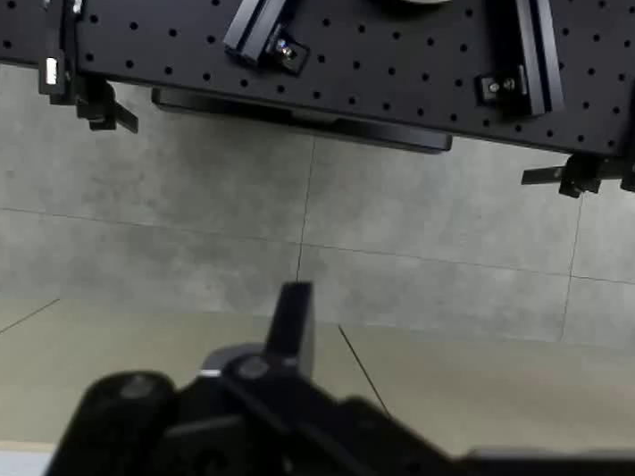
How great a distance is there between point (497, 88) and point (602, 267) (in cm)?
107.5

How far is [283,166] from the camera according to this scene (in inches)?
53.93

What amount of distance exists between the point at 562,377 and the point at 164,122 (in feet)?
2.920

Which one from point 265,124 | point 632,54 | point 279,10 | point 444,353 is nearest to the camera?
point 279,10

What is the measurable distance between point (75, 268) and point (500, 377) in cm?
87.9

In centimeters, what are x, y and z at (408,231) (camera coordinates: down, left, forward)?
(-1.4, -19.8, 140.5)

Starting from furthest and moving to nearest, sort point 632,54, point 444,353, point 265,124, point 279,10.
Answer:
point 265,124
point 444,353
point 632,54
point 279,10

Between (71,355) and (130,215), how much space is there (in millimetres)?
599

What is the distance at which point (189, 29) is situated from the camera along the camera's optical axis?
0.503 metres

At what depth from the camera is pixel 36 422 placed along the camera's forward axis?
0.584m

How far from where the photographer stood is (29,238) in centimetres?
133.9

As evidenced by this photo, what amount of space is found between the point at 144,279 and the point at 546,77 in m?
1.030

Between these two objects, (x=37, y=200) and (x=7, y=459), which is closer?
(x=7, y=459)

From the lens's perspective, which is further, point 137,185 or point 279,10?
point 137,185

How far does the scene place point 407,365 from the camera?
885 millimetres

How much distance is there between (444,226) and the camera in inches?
55.52

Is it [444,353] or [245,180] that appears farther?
[245,180]

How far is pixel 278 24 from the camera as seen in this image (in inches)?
19.34

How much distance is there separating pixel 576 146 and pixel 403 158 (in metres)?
0.852

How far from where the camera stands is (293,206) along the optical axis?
137.9 cm

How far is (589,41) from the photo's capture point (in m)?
0.532

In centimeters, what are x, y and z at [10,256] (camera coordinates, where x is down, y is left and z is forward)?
(3.7, 59.9, 134.0)

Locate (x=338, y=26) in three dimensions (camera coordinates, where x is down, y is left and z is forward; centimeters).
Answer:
(-16.5, -1.7, 51.0)
